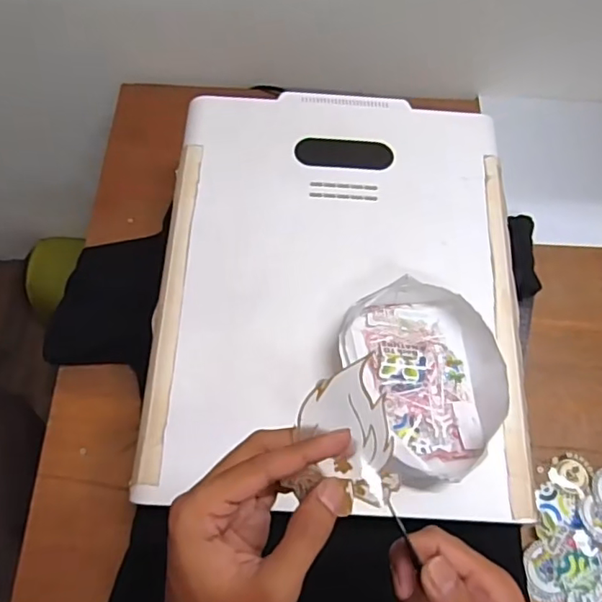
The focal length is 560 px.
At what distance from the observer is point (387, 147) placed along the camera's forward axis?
0.705 m

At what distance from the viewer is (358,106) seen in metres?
0.737

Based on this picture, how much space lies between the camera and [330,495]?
0.297 meters

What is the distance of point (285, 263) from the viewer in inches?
25.08

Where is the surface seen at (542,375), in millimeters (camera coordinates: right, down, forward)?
(336, 104, 779)

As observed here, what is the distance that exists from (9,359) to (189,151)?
1134 mm

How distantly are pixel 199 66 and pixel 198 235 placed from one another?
817mm

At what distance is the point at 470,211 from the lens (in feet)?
2.206

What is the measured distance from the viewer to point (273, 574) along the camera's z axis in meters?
0.273

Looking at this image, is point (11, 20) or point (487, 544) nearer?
point (487, 544)

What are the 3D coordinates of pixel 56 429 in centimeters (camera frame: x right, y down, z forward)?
(-31.1, 16.4, 71.3)

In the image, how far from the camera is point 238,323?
23.81 inches

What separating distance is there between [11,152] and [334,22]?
3.555ft

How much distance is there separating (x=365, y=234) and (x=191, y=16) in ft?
2.890

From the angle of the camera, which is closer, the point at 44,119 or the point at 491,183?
the point at 491,183

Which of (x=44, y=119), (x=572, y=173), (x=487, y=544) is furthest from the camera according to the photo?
(x=44, y=119)

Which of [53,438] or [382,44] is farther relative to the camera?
[382,44]

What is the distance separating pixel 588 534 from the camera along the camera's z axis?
0.698 metres

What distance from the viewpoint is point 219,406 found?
0.576 m

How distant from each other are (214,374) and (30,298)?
3.700 feet

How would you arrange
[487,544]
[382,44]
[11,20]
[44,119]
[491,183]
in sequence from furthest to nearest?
[44,119] > [11,20] > [382,44] > [491,183] > [487,544]

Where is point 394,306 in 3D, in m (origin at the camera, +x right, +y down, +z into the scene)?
(0.104, 0.006, 0.622)

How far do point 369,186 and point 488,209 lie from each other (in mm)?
147
